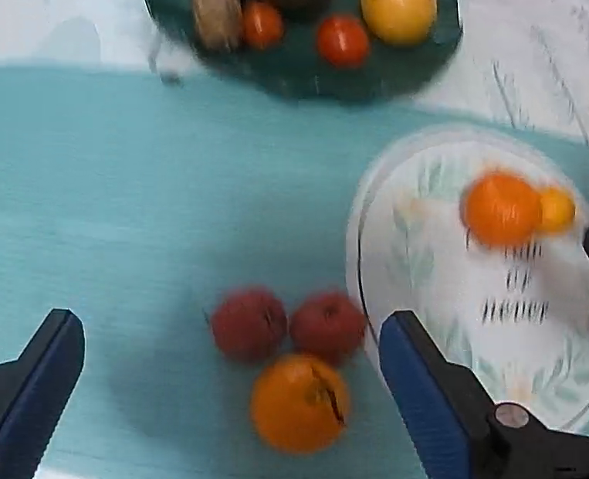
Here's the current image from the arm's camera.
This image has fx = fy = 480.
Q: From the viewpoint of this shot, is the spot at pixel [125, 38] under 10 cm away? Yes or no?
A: No
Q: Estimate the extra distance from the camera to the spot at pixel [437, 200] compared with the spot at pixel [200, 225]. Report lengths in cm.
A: Looks like 3.6 cm.
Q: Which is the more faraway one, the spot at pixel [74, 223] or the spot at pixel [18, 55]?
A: That's the spot at pixel [18, 55].
